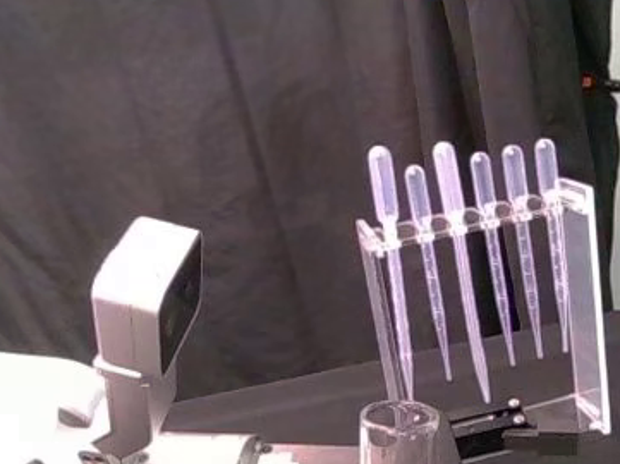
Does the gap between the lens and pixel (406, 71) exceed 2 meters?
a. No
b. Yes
a.
